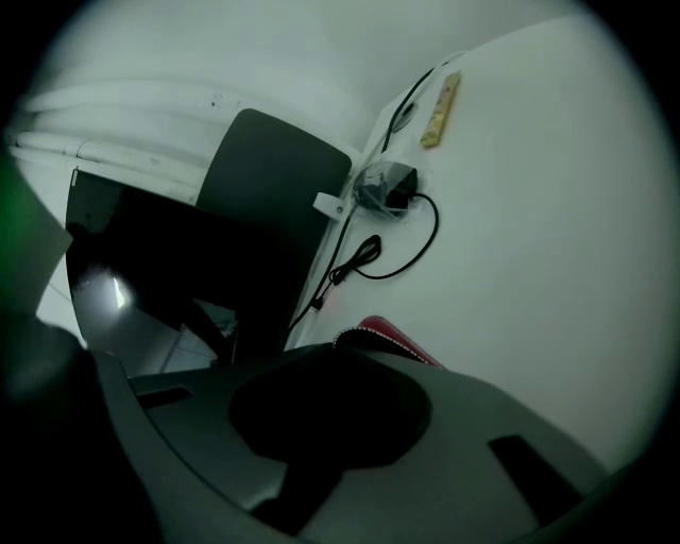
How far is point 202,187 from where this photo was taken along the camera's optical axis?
20.7cm

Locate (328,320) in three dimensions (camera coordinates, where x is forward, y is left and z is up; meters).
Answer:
(0.230, 0.014, -0.077)

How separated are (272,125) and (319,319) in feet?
1.150

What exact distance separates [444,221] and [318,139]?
280 millimetres

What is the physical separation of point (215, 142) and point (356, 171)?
33.4 cm

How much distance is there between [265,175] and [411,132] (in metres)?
0.243

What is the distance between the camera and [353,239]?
0.765 ft

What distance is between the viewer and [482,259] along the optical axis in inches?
3.22

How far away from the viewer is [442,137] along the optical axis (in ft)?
0.423

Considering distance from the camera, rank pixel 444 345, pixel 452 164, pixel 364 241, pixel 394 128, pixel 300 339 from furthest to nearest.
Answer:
1. pixel 300 339
2. pixel 394 128
3. pixel 364 241
4. pixel 452 164
5. pixel 444 345

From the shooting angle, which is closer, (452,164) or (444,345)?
(444,345)

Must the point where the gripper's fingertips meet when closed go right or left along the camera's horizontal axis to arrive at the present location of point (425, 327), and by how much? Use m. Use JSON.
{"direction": "right", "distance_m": 0.070}

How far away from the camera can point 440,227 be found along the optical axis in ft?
0.382

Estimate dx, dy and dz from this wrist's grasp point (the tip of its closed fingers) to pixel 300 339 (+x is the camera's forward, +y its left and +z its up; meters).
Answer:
(0.196, 0.070, -0.090)

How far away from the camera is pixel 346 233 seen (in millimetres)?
255

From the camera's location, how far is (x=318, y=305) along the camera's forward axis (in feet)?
0.872

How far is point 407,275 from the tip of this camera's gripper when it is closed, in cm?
8.6

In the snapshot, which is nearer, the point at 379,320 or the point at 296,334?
the point at 379,320

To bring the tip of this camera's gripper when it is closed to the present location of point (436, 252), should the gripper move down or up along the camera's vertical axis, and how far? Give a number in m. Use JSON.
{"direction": "up", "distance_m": 0.065}

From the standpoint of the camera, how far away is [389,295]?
145 millimetres

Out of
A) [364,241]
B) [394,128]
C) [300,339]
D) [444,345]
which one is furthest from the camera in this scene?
[300,339]

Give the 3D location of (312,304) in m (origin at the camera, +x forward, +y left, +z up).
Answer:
(0.269, 0.044, -0.062)

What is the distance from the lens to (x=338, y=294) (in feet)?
0.751

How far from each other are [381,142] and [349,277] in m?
0.253

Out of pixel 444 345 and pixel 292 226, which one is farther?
pixel 292 226

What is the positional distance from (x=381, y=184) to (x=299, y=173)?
0.203 meters

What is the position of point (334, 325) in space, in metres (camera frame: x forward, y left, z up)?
(0.212, 0.006, -0.079)
